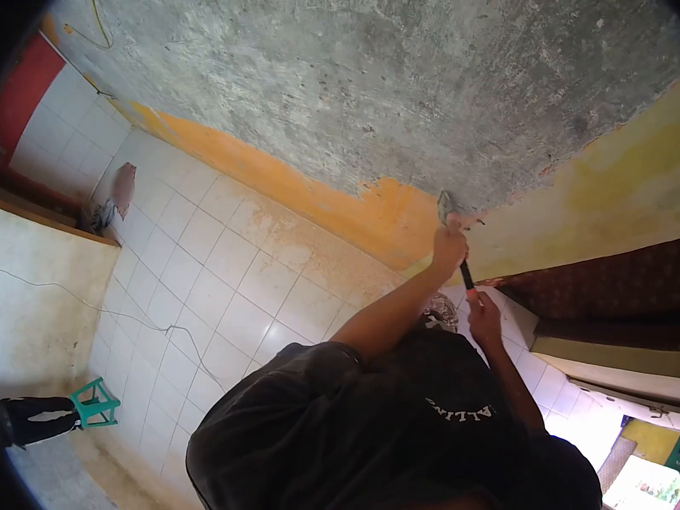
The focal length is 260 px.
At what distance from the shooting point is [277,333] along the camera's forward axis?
1.434m

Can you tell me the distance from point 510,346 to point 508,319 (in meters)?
0.197

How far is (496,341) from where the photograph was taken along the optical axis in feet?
1.440

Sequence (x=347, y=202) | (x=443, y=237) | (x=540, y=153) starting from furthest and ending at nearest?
(x=347, y=202) > (x=443, y=237) > (x=540, y=153)

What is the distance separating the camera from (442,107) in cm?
29.4

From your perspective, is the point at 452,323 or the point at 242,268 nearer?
the point at 452,323

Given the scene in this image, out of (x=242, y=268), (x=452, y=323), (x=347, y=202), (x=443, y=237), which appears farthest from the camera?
(x=242, y=268)

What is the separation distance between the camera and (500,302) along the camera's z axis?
139.1 cm

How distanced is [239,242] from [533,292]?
1847 millimetres

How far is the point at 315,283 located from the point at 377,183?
2.989 feet

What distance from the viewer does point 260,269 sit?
1.508 m

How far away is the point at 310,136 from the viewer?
589mm

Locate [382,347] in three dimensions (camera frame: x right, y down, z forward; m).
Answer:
(0.066, 0.146, 0.393)

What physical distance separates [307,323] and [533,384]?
5.365 ft

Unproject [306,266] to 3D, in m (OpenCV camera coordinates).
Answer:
(-0.193, 0.066, 1.492)

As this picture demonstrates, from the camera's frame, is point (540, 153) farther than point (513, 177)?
No

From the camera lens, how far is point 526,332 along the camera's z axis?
1.370 m

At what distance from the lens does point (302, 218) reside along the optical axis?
154.1 cm

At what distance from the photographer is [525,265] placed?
0.542 m

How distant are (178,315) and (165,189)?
37.23 inches

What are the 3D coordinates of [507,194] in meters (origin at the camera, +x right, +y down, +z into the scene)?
(0.278, -0.104, 0.365)

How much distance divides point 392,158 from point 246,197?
1.347 m

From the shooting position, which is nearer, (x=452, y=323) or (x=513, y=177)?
(x=513, y=177)
